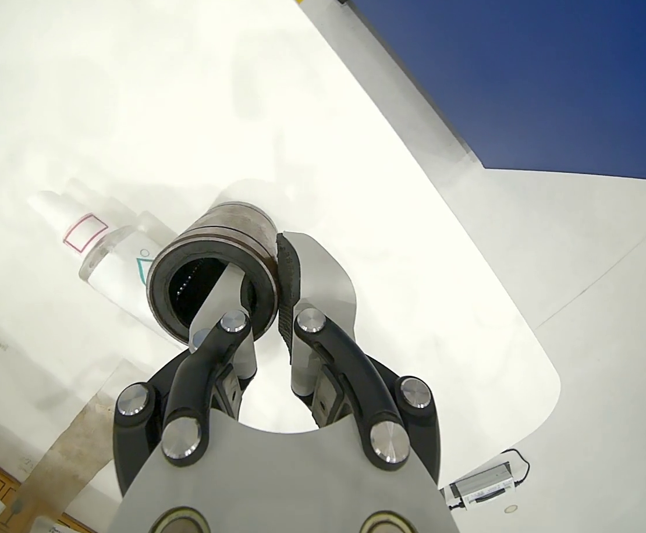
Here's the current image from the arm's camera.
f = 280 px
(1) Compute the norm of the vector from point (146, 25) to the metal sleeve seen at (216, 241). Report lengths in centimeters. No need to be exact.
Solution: 13
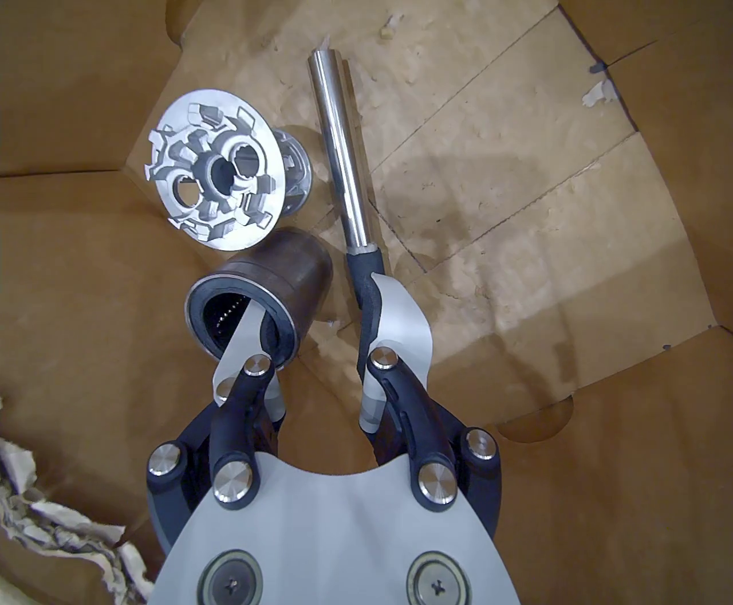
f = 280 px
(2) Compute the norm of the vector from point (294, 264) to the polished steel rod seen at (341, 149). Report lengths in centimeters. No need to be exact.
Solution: 6
